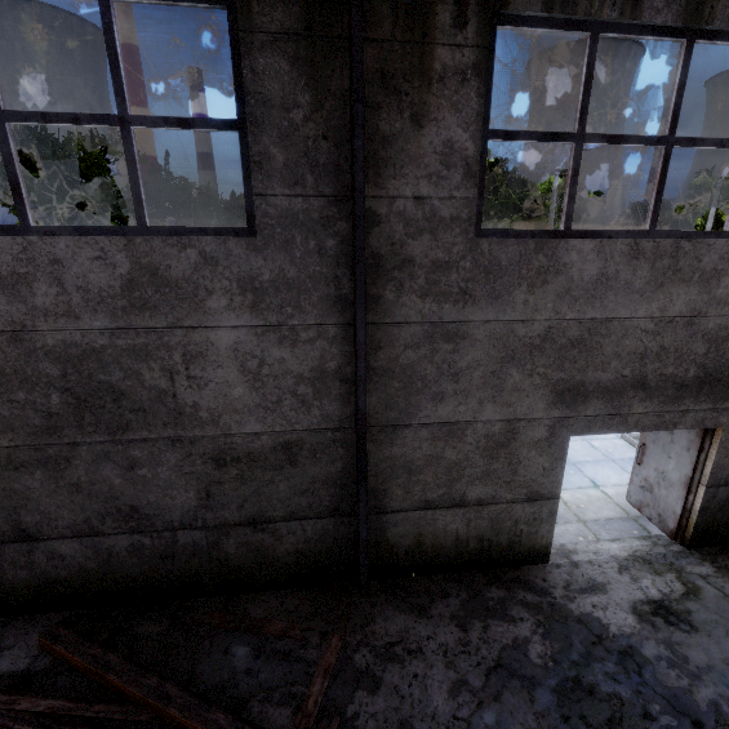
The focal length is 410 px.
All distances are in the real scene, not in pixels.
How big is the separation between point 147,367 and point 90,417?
3.03ft

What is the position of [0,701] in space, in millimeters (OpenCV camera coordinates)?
(-3893, 3619, 4443)

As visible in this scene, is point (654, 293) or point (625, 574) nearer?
point (654, 293)

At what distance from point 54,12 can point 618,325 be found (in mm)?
113650

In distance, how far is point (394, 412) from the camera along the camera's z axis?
5237mm

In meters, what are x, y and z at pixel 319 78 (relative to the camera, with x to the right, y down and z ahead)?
(-0.43, -2.77, 4.15)

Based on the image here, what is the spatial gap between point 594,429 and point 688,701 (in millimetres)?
3126

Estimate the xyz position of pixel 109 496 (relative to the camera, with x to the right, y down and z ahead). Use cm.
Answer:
(-316, 165, 519)

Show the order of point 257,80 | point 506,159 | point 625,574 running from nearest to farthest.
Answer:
point 257,80
point 625,574
point 506,159

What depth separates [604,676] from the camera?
4.53m

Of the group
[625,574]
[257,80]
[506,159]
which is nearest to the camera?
[257,80]

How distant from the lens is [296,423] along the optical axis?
5.16 m

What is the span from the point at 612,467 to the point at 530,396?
539 cm

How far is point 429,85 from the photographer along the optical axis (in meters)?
4.25

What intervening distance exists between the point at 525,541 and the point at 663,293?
155 inches

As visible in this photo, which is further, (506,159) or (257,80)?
(506,159)

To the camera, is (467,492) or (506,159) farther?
(506,159)

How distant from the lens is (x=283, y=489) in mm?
5402

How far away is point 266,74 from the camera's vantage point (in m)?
4.10

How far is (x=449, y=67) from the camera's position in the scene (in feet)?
13.8

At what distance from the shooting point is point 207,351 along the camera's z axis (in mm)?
4801

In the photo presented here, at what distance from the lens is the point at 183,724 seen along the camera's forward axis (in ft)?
13.5

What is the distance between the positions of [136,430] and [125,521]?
1.31 meters
